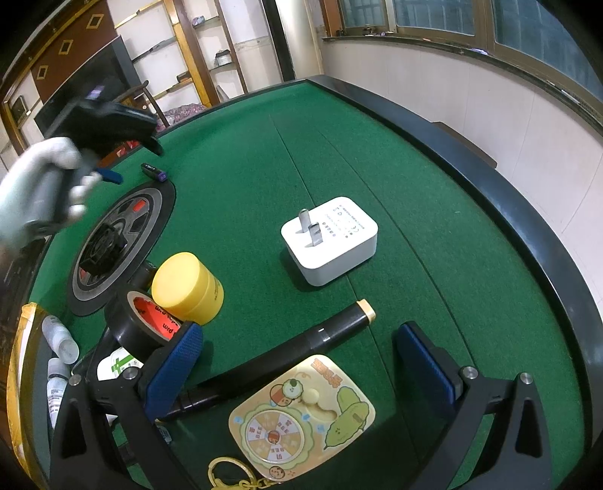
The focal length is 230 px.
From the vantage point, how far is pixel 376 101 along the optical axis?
1.050 ft

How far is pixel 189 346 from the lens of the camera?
102 mm

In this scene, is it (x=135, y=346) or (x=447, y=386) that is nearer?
(x=447, y=386)

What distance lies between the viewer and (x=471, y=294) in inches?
4.92

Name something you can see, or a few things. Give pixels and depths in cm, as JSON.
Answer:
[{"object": "cartoon-printed card", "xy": [301, 414], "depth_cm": 9.2}]

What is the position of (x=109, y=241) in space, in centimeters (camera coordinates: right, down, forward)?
(-22.7, -1.6, 20.6)

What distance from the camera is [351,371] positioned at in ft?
0.389

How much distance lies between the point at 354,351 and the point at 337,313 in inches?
1.03

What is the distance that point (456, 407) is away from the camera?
0.172ft

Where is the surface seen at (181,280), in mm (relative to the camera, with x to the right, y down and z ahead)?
(-79, 18, 140)

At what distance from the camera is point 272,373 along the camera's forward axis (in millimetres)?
112

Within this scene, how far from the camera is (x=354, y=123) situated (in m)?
0.294

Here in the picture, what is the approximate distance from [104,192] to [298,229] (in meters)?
0.543

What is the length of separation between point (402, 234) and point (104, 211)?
492 millimetres

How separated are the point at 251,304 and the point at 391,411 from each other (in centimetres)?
11.6

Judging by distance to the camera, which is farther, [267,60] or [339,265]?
[267,60]

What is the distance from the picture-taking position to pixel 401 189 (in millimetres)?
195

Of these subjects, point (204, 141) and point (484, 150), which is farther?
point (484, 150)
